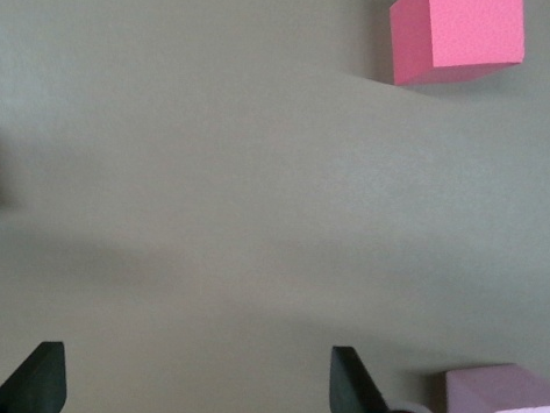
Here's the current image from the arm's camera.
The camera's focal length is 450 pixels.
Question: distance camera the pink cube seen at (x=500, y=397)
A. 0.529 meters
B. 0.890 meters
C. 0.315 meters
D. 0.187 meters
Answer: C. 0.315 meters

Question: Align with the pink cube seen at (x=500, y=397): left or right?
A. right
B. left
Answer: A. right

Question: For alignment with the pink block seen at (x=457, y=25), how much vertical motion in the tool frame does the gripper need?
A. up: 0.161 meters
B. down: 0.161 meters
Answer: A. up: 0.161 meters

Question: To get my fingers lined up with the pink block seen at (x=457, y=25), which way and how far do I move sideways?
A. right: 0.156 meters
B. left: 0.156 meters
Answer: A. right: 0.156 meters

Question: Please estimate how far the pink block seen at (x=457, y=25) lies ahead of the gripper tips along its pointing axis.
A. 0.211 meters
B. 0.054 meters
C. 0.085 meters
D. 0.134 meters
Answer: D. 0.134 meters

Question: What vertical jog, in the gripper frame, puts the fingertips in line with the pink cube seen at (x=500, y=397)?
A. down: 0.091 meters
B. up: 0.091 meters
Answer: A. down: 0.091 meters

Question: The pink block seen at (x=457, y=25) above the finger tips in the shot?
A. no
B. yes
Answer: B. yes

